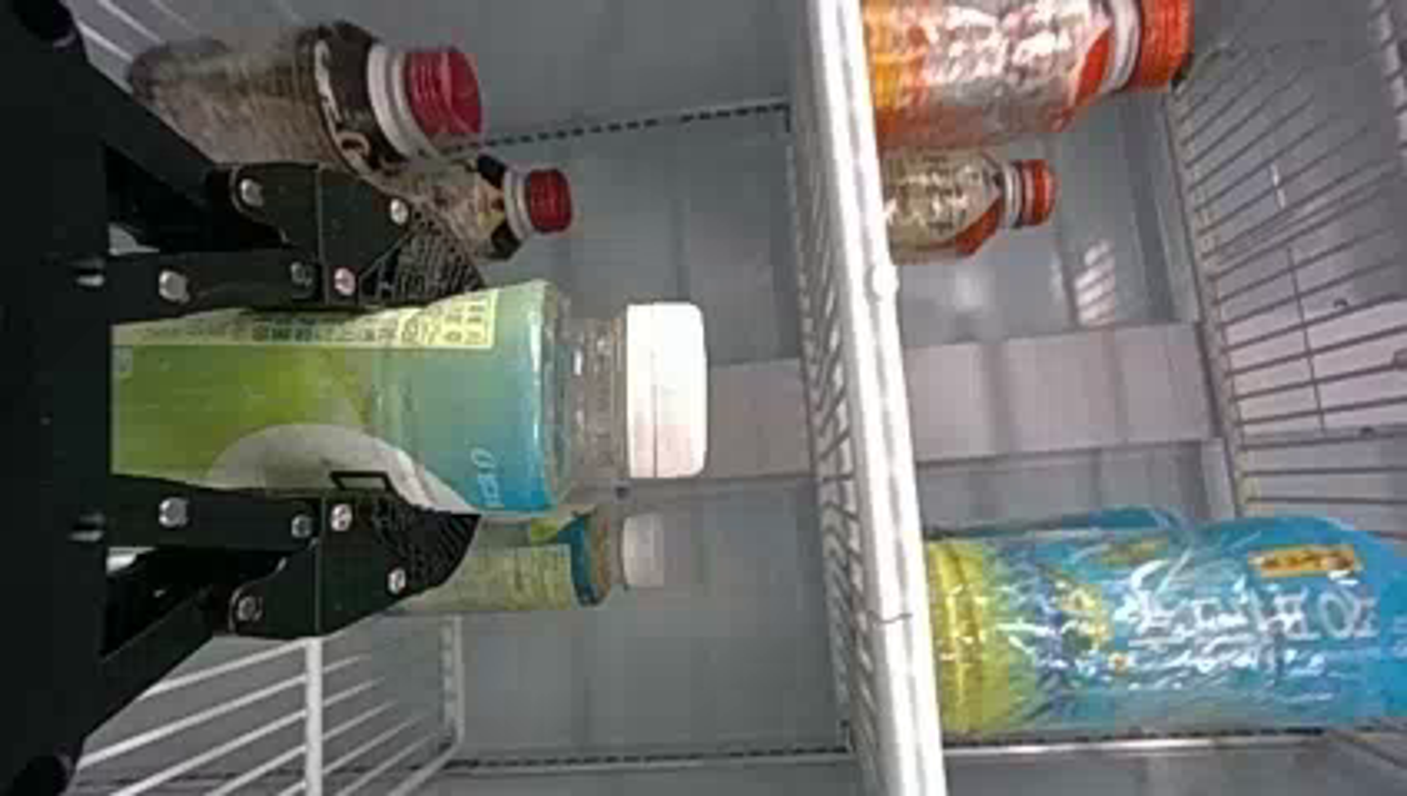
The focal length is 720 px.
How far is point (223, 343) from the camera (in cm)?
14.5
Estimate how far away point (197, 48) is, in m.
0.282
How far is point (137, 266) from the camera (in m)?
0.098
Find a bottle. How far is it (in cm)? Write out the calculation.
Position in the image: (506, 406)
Endpoints: (409, 310), (409, 499)
Apparent size = 499 − 310 = 189 px
Physical size ≈ 4.0 cm
Depth = focal length × physical size / apparent size = 720 × 4.0 / 189 = 15.2 cm
